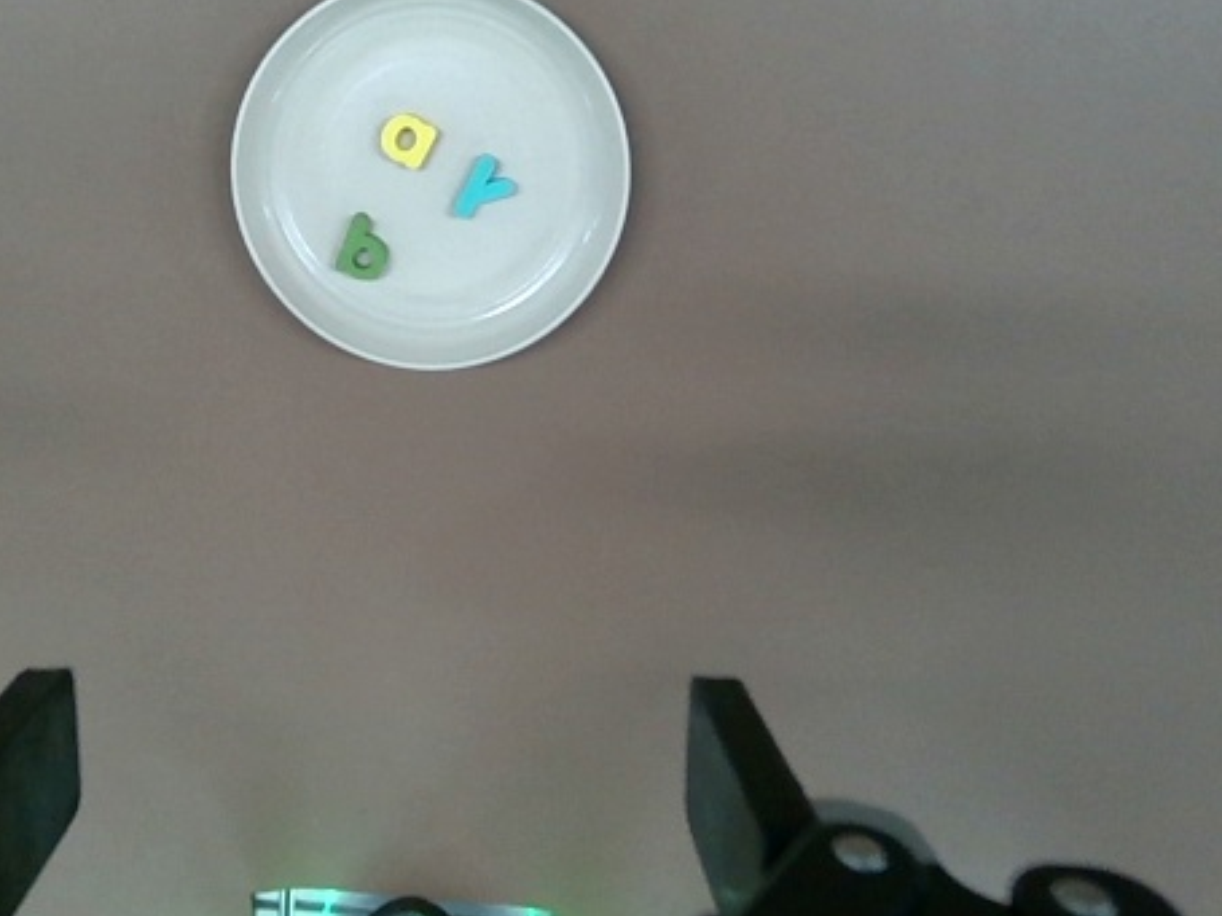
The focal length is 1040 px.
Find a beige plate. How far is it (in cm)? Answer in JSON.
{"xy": [538, 106], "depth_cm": 52.5}
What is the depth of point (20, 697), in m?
0.137
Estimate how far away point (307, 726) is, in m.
0.640
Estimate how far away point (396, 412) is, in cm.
58.0
